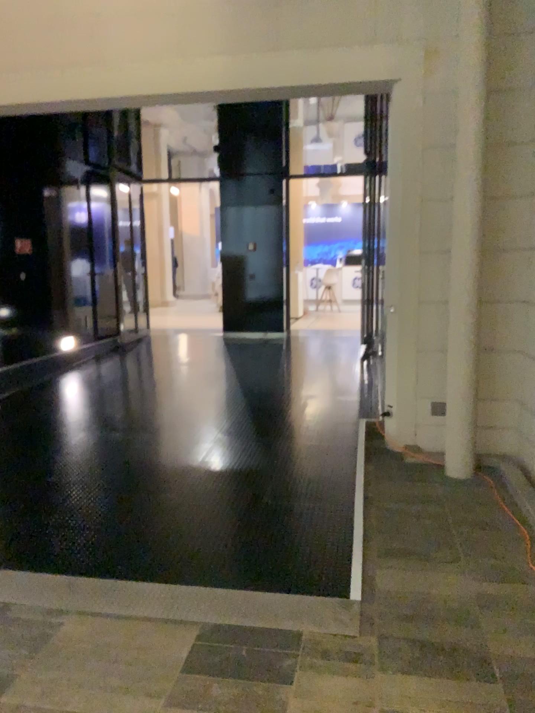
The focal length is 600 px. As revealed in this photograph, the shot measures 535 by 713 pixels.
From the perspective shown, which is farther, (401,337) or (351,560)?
(401,337)

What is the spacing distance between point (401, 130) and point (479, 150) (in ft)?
2.01

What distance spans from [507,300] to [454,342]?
2.34ft

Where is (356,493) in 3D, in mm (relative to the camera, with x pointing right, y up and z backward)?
(600, -958, -3990)

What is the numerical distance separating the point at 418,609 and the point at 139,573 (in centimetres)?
137

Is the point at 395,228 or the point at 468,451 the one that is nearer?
the point at 468,451

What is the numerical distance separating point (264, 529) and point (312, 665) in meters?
1.11

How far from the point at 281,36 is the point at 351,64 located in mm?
625

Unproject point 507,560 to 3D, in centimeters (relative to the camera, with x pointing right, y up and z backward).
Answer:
(128, -112, -320)

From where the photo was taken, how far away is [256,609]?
2.71 metres

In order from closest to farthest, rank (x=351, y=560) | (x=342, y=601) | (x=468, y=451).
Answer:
(x=342, y=601), (x=351, y=560), (x=468, y=451)

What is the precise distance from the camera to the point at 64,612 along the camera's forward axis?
272 cm

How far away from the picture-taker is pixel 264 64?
4797 mm

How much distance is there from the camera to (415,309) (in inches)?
190

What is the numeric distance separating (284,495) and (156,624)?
1.41 m

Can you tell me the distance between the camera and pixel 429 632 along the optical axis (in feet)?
8.45

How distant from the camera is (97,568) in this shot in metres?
3.13

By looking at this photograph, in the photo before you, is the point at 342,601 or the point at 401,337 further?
the point at 401,337

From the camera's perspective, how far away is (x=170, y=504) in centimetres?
380

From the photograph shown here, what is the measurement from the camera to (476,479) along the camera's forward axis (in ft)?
14.4

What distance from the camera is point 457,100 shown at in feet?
13.5

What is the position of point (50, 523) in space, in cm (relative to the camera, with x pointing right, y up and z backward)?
(-130, -106, -362)

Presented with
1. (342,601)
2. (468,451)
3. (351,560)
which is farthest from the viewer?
(468,451)
